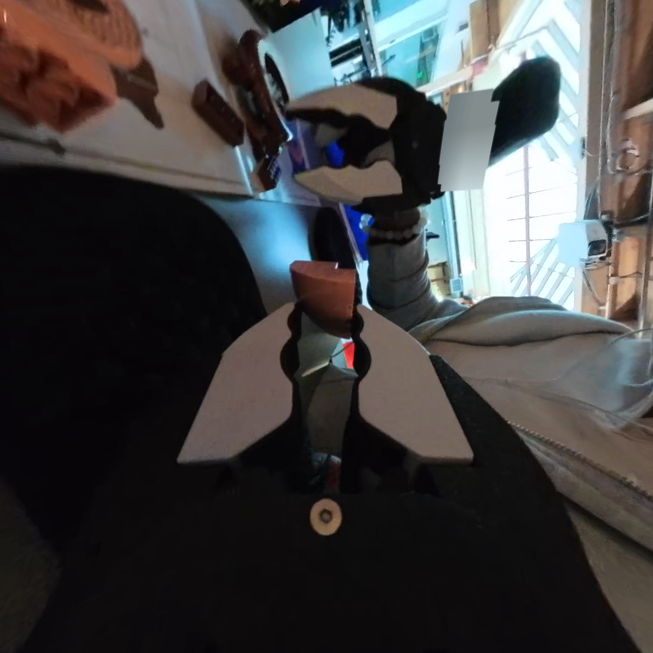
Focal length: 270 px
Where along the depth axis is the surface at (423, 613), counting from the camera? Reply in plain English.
Its depth is about 3.9cm.

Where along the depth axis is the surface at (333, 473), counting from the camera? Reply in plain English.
Its depth is about 19.7cm.

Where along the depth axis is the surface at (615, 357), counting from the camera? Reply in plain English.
Its depth is about 24.8cm.

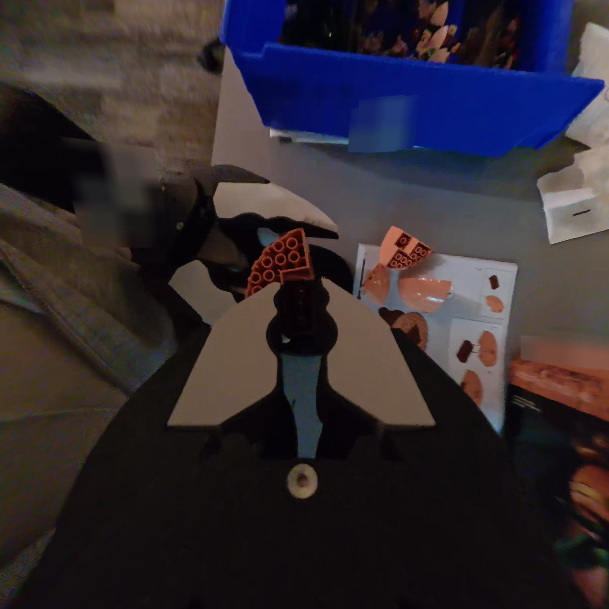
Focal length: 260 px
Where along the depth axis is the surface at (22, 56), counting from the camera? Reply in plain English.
Its depth is about 103.6cm.

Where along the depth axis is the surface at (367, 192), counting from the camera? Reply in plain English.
Its depth is about 29.6cm.

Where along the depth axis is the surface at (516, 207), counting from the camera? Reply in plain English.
Its depth is about 28.7cm.

